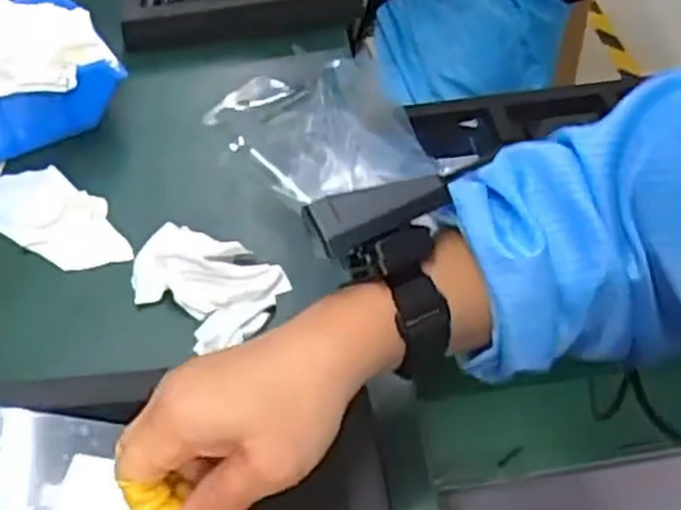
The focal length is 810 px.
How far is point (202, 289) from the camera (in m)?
0.508
